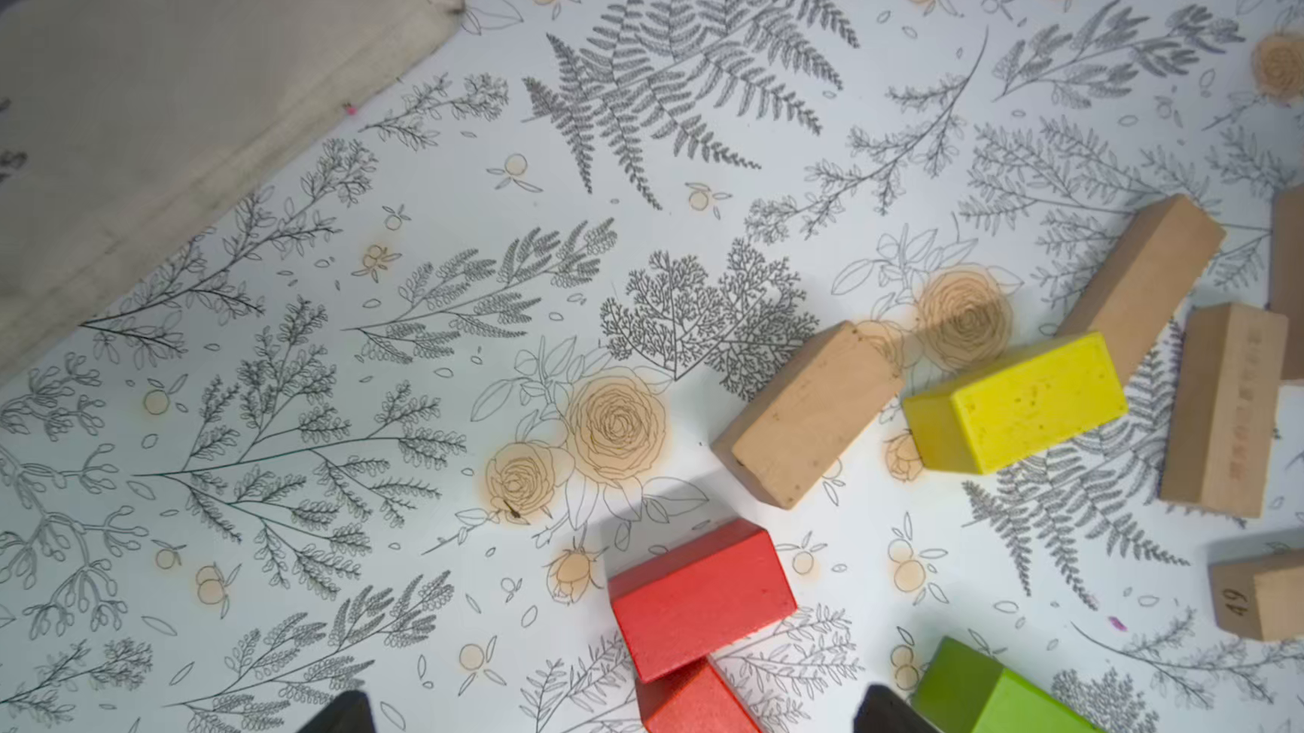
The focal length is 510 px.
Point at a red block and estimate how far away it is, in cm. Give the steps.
Position in the image: (696, 598)
Edge pixels: (623, 633), (778, 560)
Apparent size = sqrt((778 - 623)**2 + (633 - 560)**2) = 171 px
Actual size ~ 5.8 cm
Distance = focal length * actual size / apparent size = 510 * 5.8 / 171 = 17.3 cm
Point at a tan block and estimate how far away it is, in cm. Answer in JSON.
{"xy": [1153, 269], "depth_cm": 19.6}
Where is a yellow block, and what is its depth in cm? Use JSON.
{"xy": [1047, 391], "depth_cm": 17.7}
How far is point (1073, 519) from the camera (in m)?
0.205
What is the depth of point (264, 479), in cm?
19.2
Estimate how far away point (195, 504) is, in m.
0.190
